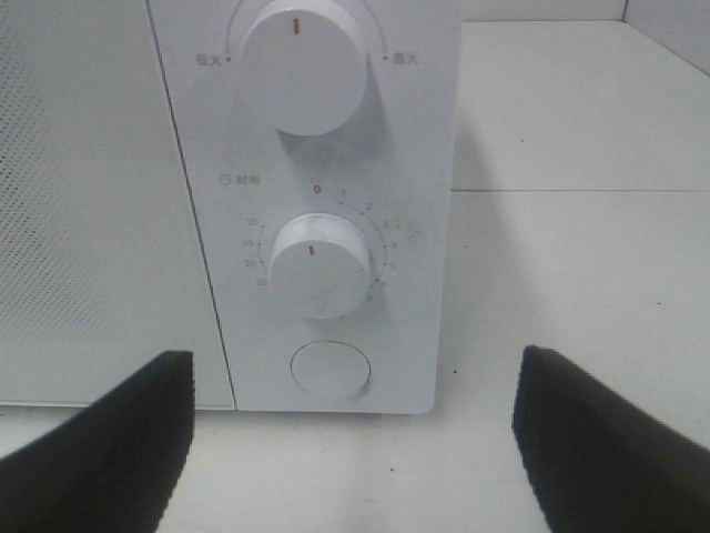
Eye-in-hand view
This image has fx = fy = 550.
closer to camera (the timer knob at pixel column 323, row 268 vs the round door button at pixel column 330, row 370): the timer knob
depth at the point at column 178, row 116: 18.5 cm
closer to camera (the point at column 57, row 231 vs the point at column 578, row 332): the point at column 57, row 231
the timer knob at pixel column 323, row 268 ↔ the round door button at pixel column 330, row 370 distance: 7.0 cm
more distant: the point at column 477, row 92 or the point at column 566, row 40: the point at column 566, row 40
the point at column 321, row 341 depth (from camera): 23.7 cm
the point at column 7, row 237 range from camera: 21.7 cm
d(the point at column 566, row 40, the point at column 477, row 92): 28.7 cm
